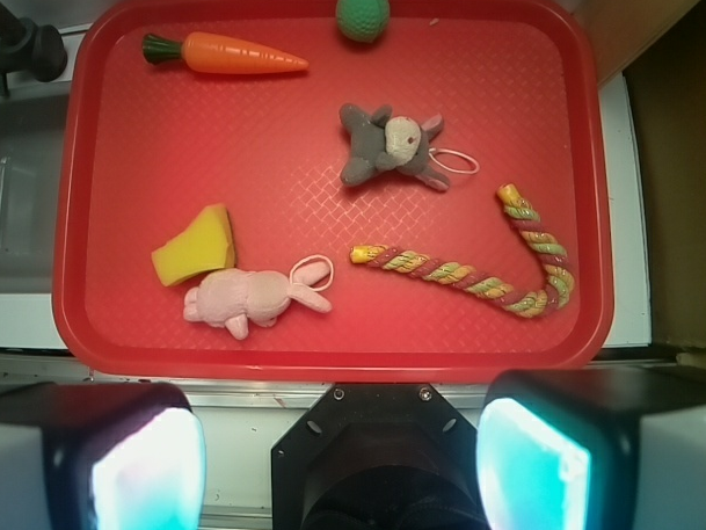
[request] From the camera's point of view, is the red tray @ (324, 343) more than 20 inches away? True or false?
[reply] false
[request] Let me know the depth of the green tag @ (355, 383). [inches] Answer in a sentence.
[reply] There isn't a green tag in this view.
